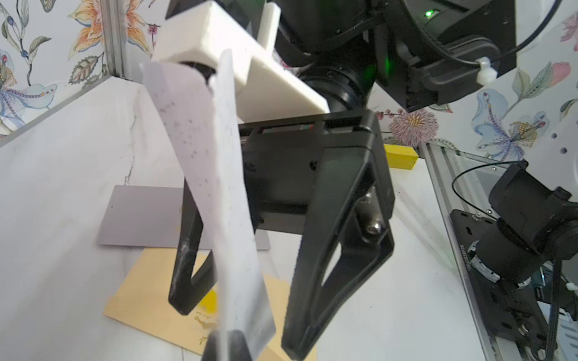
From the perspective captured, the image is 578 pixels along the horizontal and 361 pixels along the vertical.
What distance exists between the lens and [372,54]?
0.733 ft

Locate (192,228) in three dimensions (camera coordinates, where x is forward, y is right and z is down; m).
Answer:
(0.162, -0.052, 0.023)

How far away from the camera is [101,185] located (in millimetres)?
430

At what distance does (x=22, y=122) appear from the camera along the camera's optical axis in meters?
0.516

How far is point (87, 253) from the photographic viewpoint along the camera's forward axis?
0.349m

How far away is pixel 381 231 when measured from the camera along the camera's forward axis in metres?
0.153

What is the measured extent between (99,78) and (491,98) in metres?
0.845

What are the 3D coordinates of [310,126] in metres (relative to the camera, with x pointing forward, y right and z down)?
(0.168, 0.009, -0.026)

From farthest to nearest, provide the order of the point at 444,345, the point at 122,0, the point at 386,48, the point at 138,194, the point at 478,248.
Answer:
the point at 122,0 > the point at 478,248 > the point at 138,194 > the point at 444,345 > the point at 386,48

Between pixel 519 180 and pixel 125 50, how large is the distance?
786mm

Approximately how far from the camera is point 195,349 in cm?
30.8

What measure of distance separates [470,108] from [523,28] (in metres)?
0.531

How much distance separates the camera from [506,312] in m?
0.438

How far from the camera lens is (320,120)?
16.8cm

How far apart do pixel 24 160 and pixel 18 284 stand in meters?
0.223

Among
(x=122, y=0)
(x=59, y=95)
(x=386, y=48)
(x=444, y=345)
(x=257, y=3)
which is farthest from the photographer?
(x=122, y=0)

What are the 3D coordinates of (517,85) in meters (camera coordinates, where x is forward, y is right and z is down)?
(0.673, 0.409, -0.166)

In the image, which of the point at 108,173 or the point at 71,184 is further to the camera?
the point at 108,173

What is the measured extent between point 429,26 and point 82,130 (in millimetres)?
546

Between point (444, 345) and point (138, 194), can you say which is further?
point (138, 194)

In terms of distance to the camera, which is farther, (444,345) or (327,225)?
(444,345)

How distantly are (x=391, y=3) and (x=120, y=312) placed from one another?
1.128 ft

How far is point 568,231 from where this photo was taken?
394 mm
